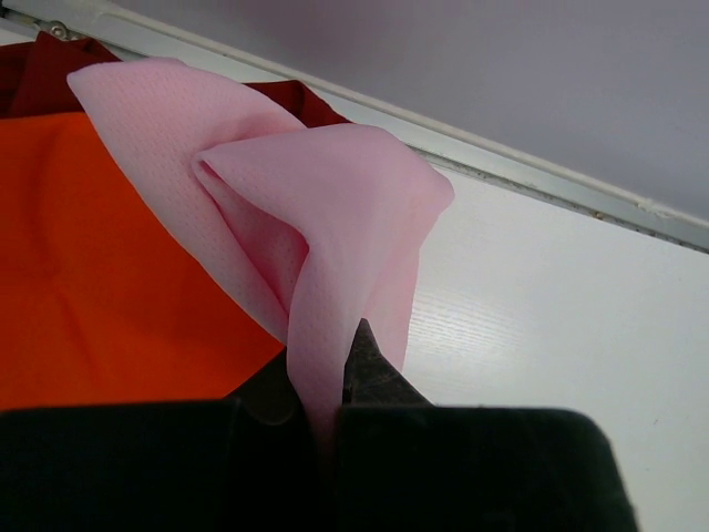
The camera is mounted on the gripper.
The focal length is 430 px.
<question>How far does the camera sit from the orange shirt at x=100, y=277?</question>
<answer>258 mm</answer>
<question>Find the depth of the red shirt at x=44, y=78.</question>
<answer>265 mm</answer>
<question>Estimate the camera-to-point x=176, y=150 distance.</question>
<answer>116 mm</answer>
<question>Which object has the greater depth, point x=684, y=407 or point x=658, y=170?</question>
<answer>Point x=684, y=407</answer>
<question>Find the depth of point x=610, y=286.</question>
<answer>436 mm</answer>
